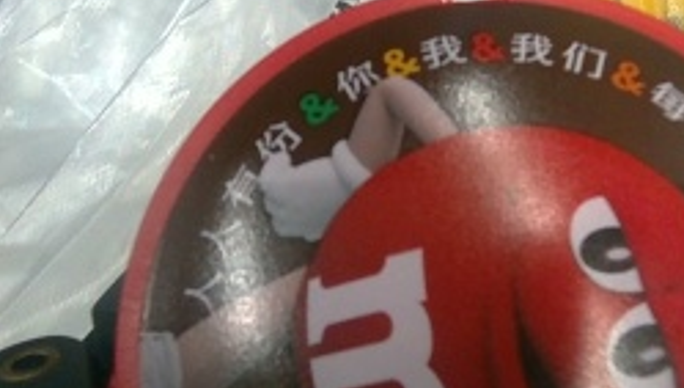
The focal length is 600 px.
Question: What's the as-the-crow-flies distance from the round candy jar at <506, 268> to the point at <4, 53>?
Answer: 0.190 meters

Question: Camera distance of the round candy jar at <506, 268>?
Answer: 0.042 meters

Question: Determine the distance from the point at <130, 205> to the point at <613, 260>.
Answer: 0.123 meters

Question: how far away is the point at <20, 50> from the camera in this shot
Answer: 0.188 meters

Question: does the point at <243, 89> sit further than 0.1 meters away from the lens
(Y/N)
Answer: N

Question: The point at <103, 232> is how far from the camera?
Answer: 0.141 meters

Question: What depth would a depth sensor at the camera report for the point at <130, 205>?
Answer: 0.144 meters

